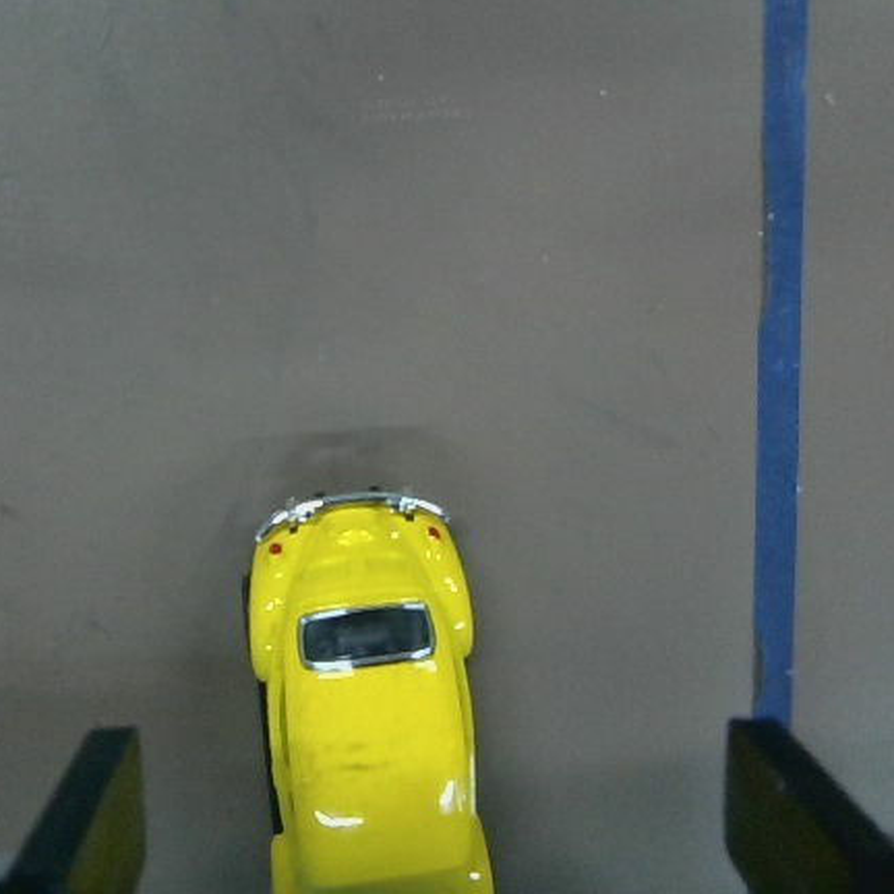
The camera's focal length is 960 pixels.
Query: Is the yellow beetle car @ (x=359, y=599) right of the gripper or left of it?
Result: Left.
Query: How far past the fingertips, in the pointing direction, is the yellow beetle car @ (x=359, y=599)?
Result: Approximately 2.5 centimeters.
